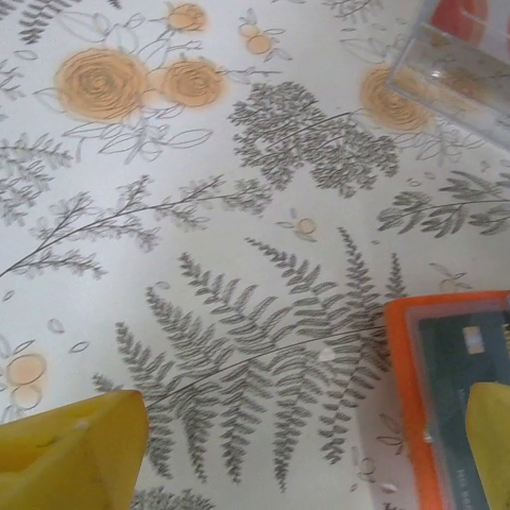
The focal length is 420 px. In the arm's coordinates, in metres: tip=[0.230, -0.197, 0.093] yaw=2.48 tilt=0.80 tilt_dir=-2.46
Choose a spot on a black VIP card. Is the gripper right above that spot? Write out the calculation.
Black VIP card: at (471, 347)
Going straight down, the gripper lands at: (263, 401)
Offset right in the picture: about 0.084 m
Offset up in the picture: about 0.020 m
Picture right, in the arm's axes = (cos(yaw), sin(yaw)) = (cos(2.48), sin(2.48)) = (-0.789, 0.614)
Picture up, in the arm's axes = (-sin(yaw), cos(yaw)) = (-0.614, -0.789)
Move = offset right * picture right + offset up * picture up = 0.084 * (-0.789, 0.614) + 0.020 * (-0.614, -0.789) = (-0.079, 0.036) m
Target = tip + move = (0.230, -0.197) + (-0.079, 0.036) = (0.151, -0.161) m
Distance to move = sqrt((-0.079)^2 + 0.036^2) = 0.087 m
Lined up (within 0.02 m)? 0.087 >= 0.02, so no
